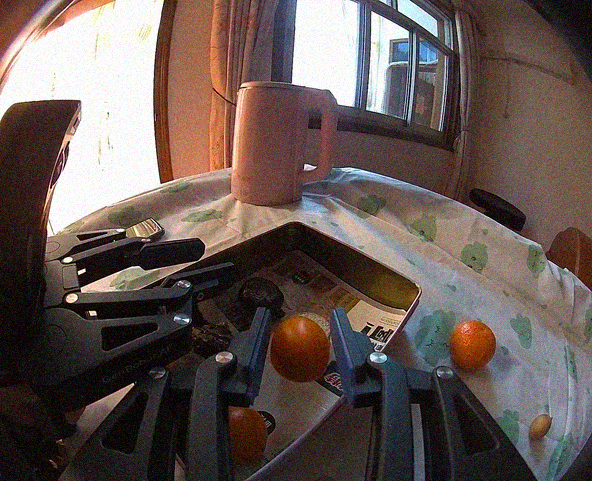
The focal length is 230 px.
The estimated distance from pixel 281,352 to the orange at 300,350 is 0.010 m.
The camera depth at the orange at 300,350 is 0.099 m.
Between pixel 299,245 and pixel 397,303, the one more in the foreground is pixel 397,303.
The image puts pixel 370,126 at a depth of 1.201 m.
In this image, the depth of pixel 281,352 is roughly 0.102 m.
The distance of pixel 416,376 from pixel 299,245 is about 0.198 m.
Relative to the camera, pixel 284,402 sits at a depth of 0.127 m.
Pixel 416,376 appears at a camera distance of 0.067 m.
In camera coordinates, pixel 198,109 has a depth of 0.762 m.
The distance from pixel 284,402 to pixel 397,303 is 0.128 m.
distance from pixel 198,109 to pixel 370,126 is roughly 0.996 m
